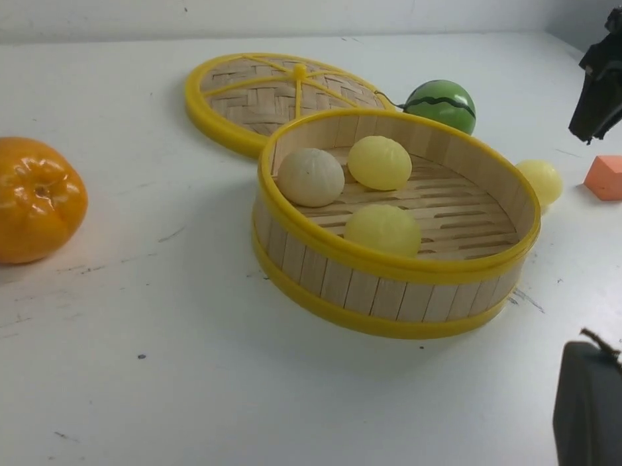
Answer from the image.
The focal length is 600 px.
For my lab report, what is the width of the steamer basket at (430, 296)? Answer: 18.8 cm, roughly.
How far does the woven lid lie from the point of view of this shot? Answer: The depth is 57.8 cm.
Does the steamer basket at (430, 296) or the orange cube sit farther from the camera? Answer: The orange cube is the more distant one.
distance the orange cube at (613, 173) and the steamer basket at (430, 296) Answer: Approximately 31.3 cm.
